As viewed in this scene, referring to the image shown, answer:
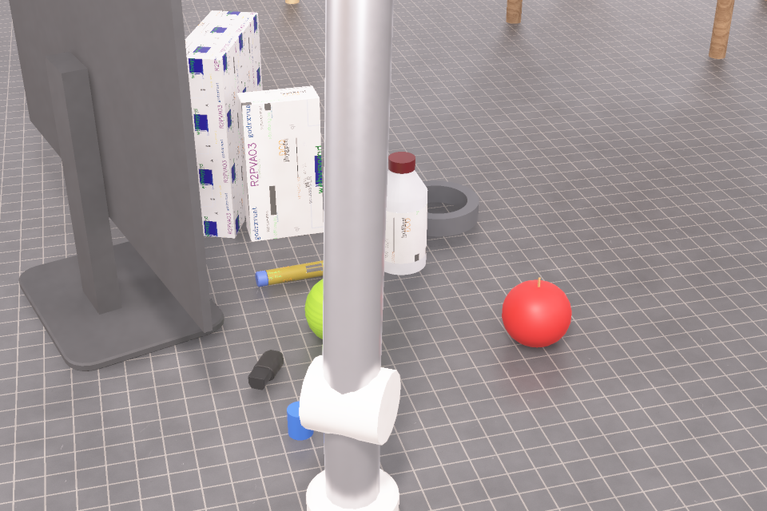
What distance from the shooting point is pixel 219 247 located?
1299 millimetres

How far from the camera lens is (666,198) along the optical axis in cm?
140.9

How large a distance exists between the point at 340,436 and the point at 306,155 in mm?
513

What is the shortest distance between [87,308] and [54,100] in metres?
0.230

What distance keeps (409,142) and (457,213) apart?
0.879ft

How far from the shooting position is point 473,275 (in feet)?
4.075

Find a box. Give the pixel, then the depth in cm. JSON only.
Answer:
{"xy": [281, 162], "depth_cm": 126.8}

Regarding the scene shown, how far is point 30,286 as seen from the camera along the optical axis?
3.948 ft

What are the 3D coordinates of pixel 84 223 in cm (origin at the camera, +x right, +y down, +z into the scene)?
(-30.3, -3.3, 110.1)

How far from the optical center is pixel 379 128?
73.0cm

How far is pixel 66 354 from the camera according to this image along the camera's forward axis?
42.99 inches

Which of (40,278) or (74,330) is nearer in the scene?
(74,330)

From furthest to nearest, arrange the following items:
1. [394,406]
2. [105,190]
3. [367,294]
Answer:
[105,190]
[394,406]
[367,294]

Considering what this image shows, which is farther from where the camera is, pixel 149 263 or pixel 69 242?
pixel 69 242

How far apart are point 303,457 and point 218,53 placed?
48.7 centimetres

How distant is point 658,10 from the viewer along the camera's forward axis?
82.20 inches

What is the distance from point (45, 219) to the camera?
53.45 inches

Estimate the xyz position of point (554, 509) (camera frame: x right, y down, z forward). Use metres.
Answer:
(0.144, 0.214, 0.915)
